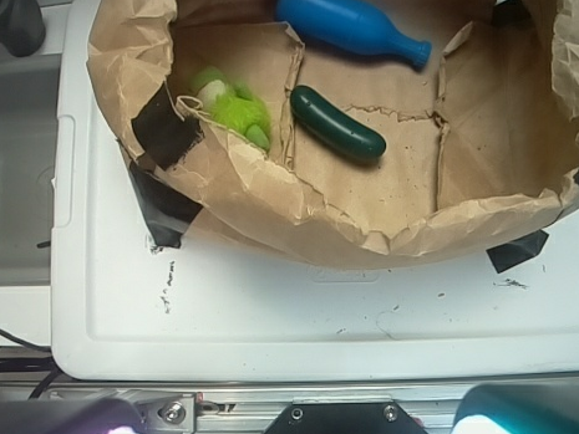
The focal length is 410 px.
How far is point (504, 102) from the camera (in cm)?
28.8
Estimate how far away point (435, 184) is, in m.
0.293
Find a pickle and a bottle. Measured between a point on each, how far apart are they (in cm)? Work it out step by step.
Pickle: pixel (338, 124), depth ≈ 27.5 cm
Bottle: pixel (350, 20), depth ≈ 27.2 cm
Gap in the image plane ≈ 7.3 cm
Depth gap = 27.5 - 27.2 = 0.3 cm
Distance = √(gap in the image plane² + depth gap²) = √(7.3² + 0.3²) = 7.3 cm
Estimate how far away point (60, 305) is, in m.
0.295
